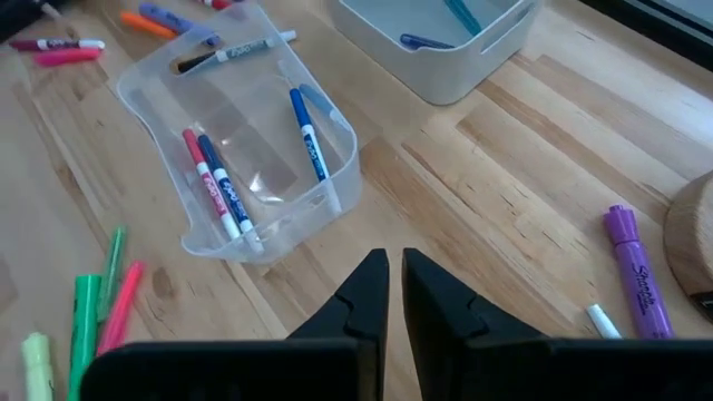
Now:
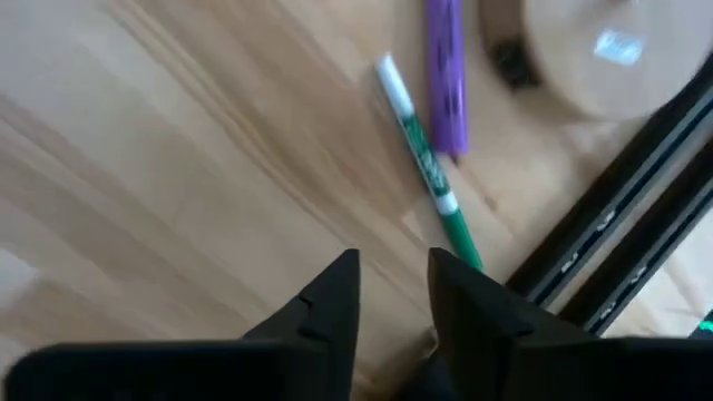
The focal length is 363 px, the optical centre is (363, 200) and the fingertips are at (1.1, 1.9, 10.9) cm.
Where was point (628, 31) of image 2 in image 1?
out of view
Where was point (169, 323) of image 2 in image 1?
out of view
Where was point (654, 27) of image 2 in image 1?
out of view
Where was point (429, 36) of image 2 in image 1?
[629, 288]
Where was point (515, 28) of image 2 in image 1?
[709, 284]
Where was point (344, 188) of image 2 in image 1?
out of view
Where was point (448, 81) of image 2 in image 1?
[654, 322]
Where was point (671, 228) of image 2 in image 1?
out of view
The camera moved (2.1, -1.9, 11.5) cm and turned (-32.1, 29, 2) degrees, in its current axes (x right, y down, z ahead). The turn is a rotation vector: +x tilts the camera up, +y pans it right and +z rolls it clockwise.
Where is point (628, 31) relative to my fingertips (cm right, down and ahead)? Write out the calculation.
In image 1: out of view, so can't triangulate
Estimated depth ≈ 19.4 cm
Right of the camera ≈ 14.4 cm
Down from the camera ≈ -9.2 cm
From the fingertips = (right, down, depth) - fingertips = (14.4, -9.2, 19.4) - (1.1, 1.9, 10.9) = (13.3, -11.1, 8.5) cm
Between the fingers? no
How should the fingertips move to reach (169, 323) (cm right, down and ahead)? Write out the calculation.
In image 1: out of view, so can't triangulate
Estimated depth ≈ 18.1 cm
Right of the camera = (x - centre x) · depth / focal length = (169 - 363) · 18.1 / 363 = -9.7 cm
Down from the camera = (y - centre y) · depth / focal length = (323 - 200) · 18.1 / 363 = 6.1 cm
From the fingertips = (right, down, depth) - fingertips = (-9.7, 6.1, 18.1) - (1.1, 1.9, 10.9) = (-10.8, 4.2, 7.2) cm
Between the fingers? no
